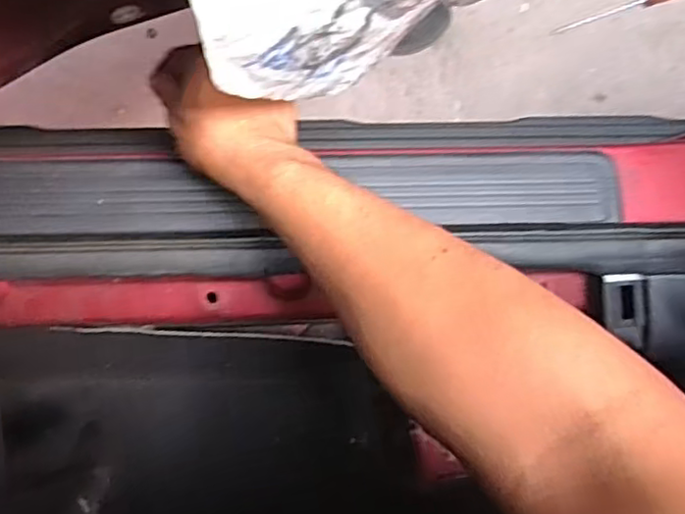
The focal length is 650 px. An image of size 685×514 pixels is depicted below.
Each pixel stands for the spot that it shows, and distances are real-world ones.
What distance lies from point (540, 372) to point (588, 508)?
0.05 m

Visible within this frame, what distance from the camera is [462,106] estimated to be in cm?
91.1

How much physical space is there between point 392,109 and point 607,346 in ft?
2.21

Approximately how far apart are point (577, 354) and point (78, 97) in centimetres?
79.5

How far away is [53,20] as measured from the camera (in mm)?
402

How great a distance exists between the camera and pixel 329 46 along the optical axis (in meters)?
0.31

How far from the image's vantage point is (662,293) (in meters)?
0.47

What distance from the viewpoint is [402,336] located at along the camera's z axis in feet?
1.01

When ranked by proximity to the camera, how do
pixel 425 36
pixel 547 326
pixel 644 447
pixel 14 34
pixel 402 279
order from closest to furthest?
pixel 644 447 < pixel 547 326 < pixel 402 279 < pixel 14 34 < pixel 425 36

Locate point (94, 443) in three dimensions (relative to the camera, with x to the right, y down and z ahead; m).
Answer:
(-0.188, 0.141, 0.488)

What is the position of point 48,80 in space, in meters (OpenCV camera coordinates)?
(-0.401, -0.240, 0.838)

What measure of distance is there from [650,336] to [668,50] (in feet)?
2.10

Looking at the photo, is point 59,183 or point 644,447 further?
point 59,183

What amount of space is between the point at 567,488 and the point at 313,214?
0.17 metres

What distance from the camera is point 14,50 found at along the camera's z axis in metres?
0.40

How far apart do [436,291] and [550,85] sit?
726 mm

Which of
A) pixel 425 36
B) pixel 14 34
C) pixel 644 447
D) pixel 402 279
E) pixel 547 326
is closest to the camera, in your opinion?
pixel 644 447

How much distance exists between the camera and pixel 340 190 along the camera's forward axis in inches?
13.86

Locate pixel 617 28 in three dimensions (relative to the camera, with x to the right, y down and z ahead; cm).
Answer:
(38.8, -32.6, 94.2)

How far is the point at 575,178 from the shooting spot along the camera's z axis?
50.6cm

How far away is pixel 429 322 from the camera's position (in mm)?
300

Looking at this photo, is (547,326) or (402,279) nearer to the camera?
(547,326)
